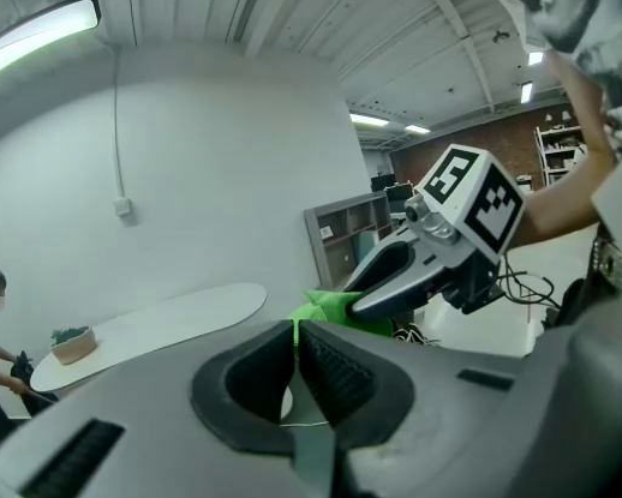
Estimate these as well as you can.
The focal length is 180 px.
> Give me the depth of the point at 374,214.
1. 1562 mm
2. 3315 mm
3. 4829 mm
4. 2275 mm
1
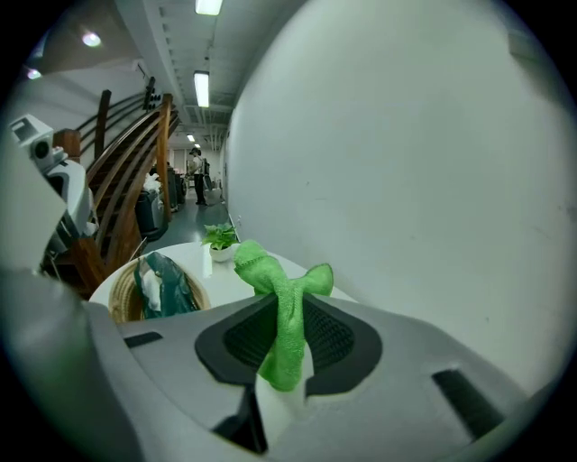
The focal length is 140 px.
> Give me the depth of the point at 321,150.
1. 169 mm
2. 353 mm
2
